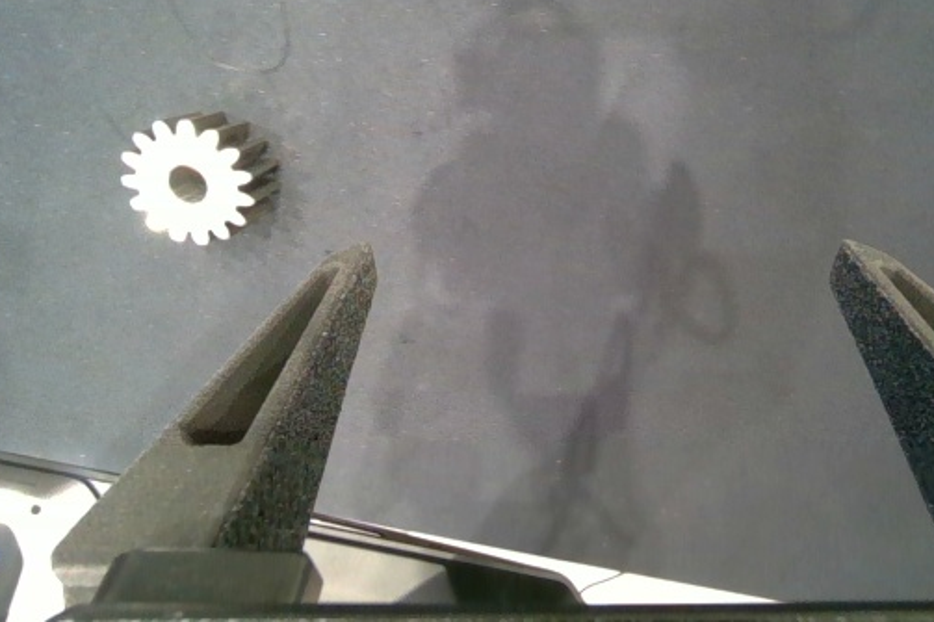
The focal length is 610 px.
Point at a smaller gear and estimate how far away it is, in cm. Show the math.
Position in the image: (203, 173)
Opposite edges: (187, 115), (212, 233)
Size in pixels = sqrt((212 - 187)^2 + (233 - 115)^2) = 121 px
Actual size ≈ 4.6 cm
Depth = focal length * actual size / size in pixels = 610 * 4.6 / 121 = 23.2 cm
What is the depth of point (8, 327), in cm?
29.3
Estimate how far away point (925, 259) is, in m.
0.294
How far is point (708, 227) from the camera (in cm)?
28.4
